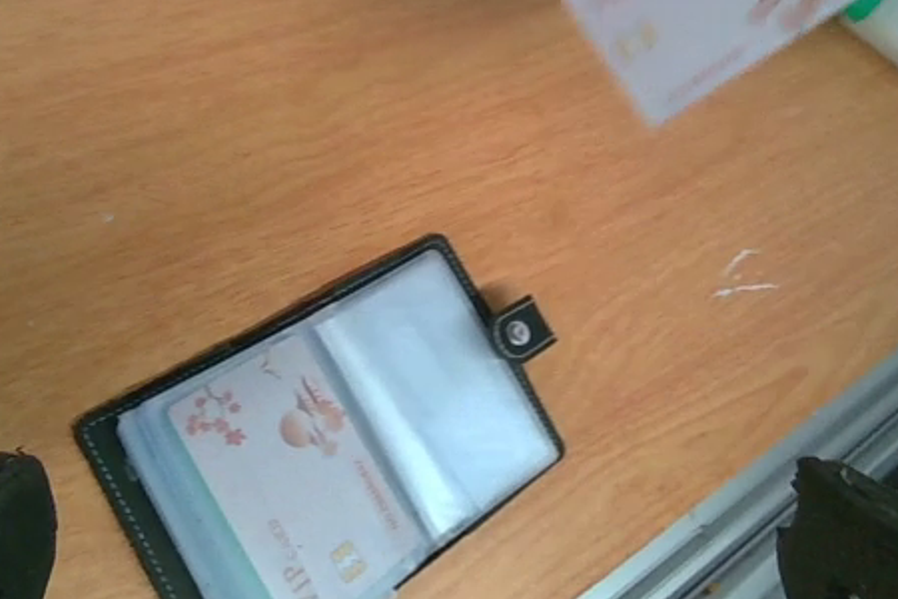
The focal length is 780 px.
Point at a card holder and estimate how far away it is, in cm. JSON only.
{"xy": [282, 480], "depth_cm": 25.5}
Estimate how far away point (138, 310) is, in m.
0.27
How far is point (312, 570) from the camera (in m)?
0.25
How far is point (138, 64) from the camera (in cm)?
29.3
